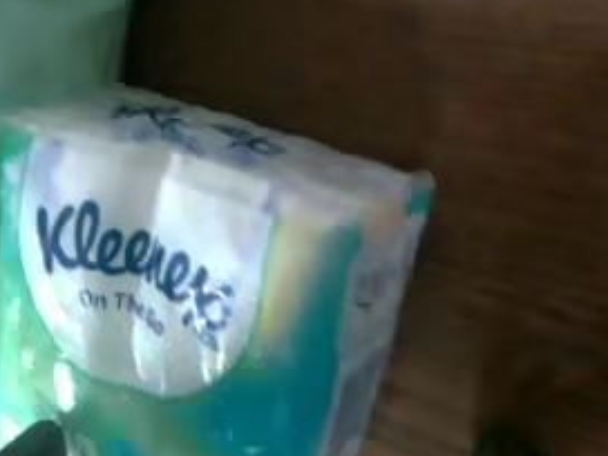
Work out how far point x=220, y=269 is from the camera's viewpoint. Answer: 0.078 meters
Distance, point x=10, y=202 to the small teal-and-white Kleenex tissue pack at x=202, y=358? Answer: 0.033 meters
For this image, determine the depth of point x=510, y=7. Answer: 0.085 meters
